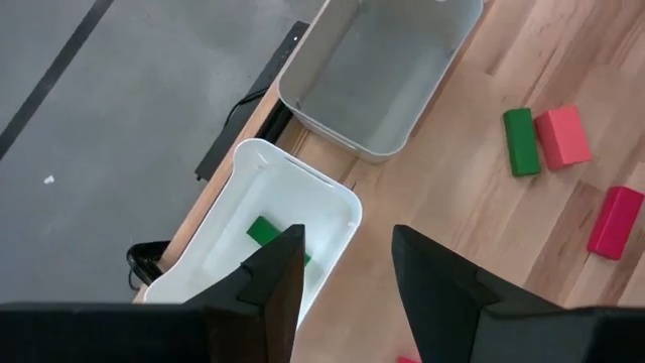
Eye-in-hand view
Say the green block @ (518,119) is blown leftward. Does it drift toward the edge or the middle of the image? The middle.
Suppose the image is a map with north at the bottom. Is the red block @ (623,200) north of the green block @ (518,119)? Yes.
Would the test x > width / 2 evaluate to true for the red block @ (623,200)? Yes.
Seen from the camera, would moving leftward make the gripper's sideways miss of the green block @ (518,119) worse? Yes.
